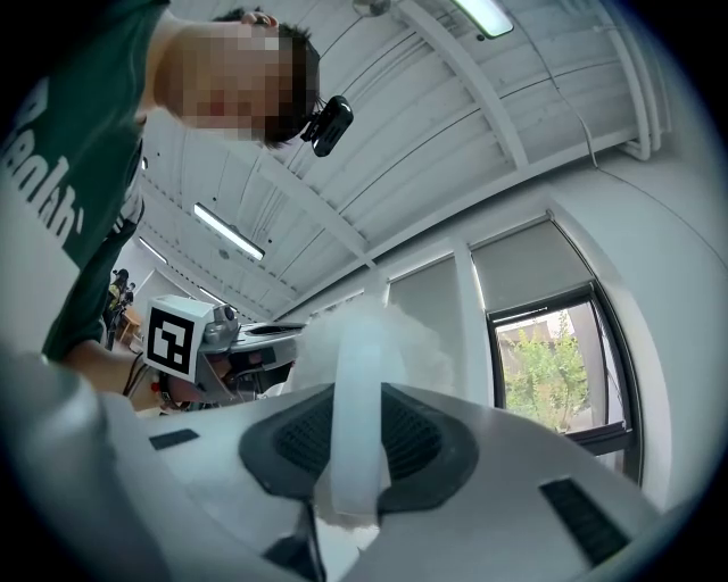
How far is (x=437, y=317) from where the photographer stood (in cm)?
118.6

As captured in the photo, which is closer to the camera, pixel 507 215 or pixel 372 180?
pixel 507 215

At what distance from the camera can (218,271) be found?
3.027m

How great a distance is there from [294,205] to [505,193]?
2.013 meters

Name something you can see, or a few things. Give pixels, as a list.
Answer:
- pale translucent handle (360, 391)

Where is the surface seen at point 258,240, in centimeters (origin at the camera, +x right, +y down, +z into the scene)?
(-150.1, -78.8, 215.0)

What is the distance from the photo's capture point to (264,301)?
144.17 inches

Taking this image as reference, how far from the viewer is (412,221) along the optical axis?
1.474 meters

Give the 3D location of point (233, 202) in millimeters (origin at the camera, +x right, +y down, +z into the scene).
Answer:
(-1591, -1133, 1640)

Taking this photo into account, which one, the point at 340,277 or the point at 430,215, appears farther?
the point at 340,277

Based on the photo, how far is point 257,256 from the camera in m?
1.948

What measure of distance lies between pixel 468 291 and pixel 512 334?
15.25 inches

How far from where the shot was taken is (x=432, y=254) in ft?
4.788

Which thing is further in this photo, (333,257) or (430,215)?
(333,257)

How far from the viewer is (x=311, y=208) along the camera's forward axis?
1477 mm

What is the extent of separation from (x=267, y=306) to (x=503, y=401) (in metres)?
4.408

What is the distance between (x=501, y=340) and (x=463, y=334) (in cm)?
24.1

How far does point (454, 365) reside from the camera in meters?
0.907
